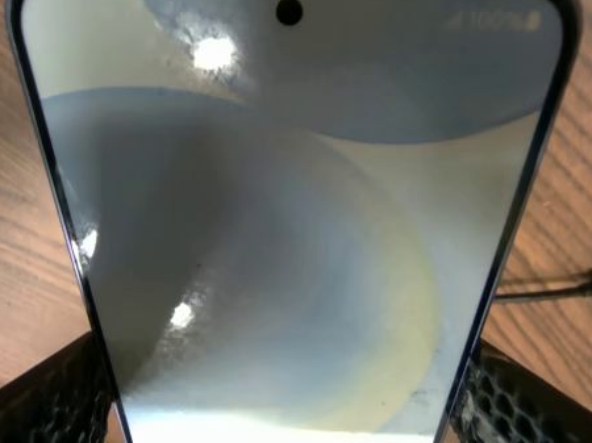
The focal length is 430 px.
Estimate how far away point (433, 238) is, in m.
0.070
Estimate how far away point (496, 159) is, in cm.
6.3
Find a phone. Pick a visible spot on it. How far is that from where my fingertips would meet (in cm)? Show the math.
Where the fingertips would meet: pixel (287, 358), depth ~ 9.5 cm
Phone: pixel (292, 116), depth ~ 6.1 cm
Ahead = object depth - fingertip depth = 6.1 - 9.5 = -3.4 cm
Right of the fingertips ~ 0.1 cm
Down from the fingertips ~ -4.7 cm
Straight-line distance = sqrt(ahead**2 + right**2 + down**2) = sqrt((-3.4)**2 + 0.1**2 + (-4.7)**2) = 5.8 cm
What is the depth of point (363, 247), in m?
0.071
